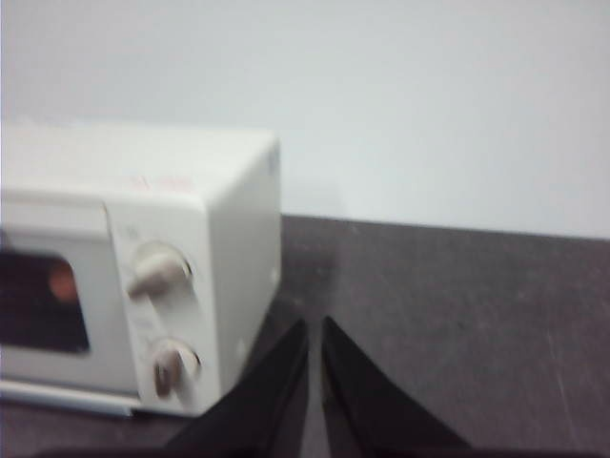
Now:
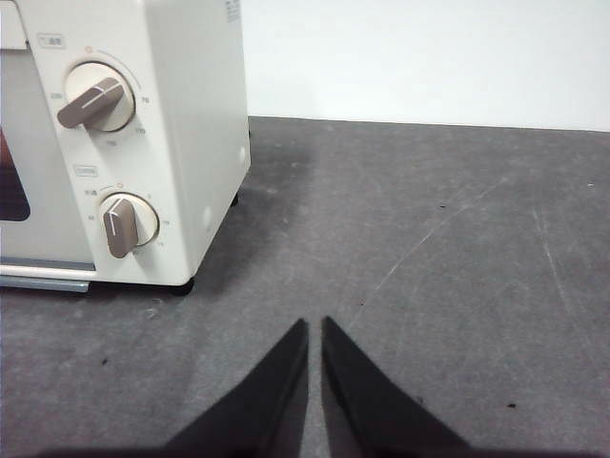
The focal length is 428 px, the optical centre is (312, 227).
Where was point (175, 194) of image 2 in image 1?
[216, 344]
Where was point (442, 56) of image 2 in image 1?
[460, 169]
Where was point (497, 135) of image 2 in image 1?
[514, 241]
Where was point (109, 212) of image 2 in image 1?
[159, 361]
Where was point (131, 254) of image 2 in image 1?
[172, 390]
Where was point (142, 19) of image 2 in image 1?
[202, 219]
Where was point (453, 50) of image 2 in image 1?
[470, 163]
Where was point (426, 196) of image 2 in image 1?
[444, 312]
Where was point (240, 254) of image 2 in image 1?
hidden
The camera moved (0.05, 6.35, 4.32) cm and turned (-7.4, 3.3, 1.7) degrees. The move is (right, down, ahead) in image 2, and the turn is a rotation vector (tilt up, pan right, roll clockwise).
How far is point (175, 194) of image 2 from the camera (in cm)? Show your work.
Same point in image 1: (216, 344)
Lens distortion: small
Corrected for the turn = (216, 344) rotated by (7.4, -3.3, -1.7) degrees = (195, 291)
Parallax in y = 291 - 194 = 97 px
Pixels from centre = 291 - 227 = 64 px
Depth = (focal length * move down - pixels from centre * move ahead) / parallax = (428 * 6.35 - 64 * 4.32) / 97 = (2717.8 - 276.48) / 97 = 2441.32 / 97 = 25.2 cm
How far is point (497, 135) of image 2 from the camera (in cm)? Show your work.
Same point in image 1: (514, 241)
Lens distortion: small
Corrected for the turn = (514, 241) rotated by (7.4, -3.3, -1.7) degrees = (485, 180)
Parallax in y = 180 - 135 = 45 px
Pixels from centre = 180 - 227 = -47 px
Depth = (focal length * move down - pixels from centre * move ahead) / parallax = (428 * 6.35 - (-47) * 4.32) / 45 = (2717.8 - (-203.04)) / 45 = 2920.84 / 45 = 64.9 cm
